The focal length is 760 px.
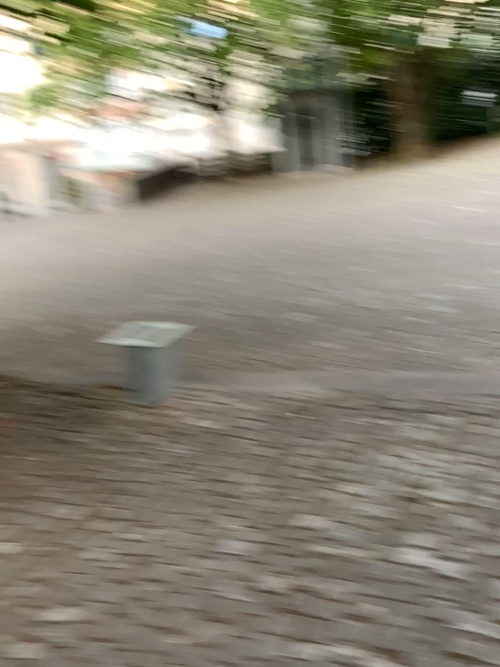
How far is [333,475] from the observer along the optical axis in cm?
317

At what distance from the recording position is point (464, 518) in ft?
8.88

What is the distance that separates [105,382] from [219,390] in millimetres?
749

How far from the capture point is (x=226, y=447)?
360 cm

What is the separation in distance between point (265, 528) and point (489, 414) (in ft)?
4.44

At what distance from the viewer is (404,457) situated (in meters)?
3.25

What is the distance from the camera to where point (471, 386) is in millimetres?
3929

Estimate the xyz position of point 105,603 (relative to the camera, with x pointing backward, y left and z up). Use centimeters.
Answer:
(-246, 48, -89)

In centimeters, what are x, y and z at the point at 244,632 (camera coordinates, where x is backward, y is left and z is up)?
(-223, 2, -89)

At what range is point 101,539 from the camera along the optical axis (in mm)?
2887

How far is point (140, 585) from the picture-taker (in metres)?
2.54

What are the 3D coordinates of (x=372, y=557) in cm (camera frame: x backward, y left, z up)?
(-254, -41, -76)

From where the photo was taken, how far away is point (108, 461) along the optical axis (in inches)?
142

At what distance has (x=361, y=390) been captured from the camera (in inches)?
161
